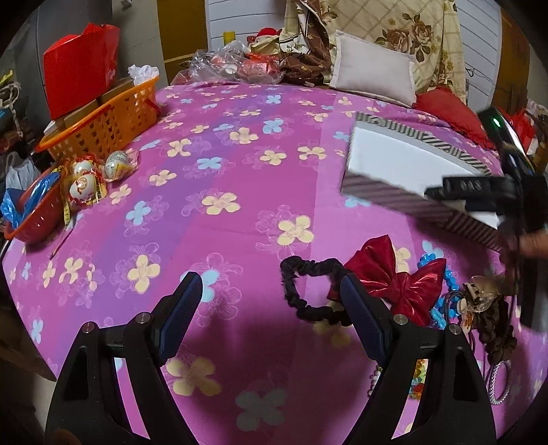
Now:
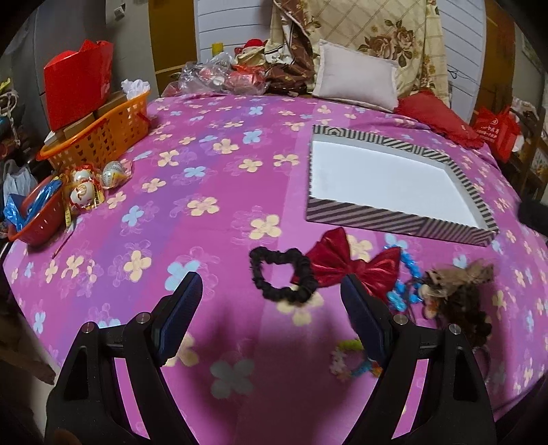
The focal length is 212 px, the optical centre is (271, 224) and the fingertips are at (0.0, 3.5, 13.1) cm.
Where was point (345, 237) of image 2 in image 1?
[390, 247]
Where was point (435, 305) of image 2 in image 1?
[470, 320]
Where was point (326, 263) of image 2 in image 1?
[368, 275]
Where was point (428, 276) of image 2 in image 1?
[466, 289]
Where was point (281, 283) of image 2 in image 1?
[317, 299]
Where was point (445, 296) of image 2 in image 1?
[481, 311]
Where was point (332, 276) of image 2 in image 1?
[375, 291]
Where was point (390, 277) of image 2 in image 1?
[433, 292]
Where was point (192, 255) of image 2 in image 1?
[209, 263]
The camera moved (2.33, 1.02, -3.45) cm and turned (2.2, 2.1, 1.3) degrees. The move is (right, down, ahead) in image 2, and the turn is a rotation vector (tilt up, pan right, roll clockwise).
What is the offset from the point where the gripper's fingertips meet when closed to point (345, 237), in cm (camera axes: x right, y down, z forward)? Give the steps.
In image 1: (390, 247)
Lens distortion: too large to triangulate
Estimated depth ≈ 19.0 cm
Right of the camera ≈ 7.0 cm
Down from the camera ≈ 1.3 cm
Offset = (right, down, depth) − fingertips = (7.0, 1.3, 19.0) − (0.0, 3.5, 13.1) = (7.0, -2.2, 5.9) cm
Between the fingers? no
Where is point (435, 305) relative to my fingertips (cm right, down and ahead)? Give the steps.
In image 1: (470, 320)
Lens distortion: too large to triangulate
Estimated depth ≈ 15.7 cm
Right of the camera ≈ 17.0 cm
Down from the camera ≈ 8.5 cm
Offset = (right, down, depth) − fingertips = (17.0, 8.5, 15.7) − (0.0, 3.5, 13.1) = (17.0, 5.0, 2.6) cm
Between the fingers? no
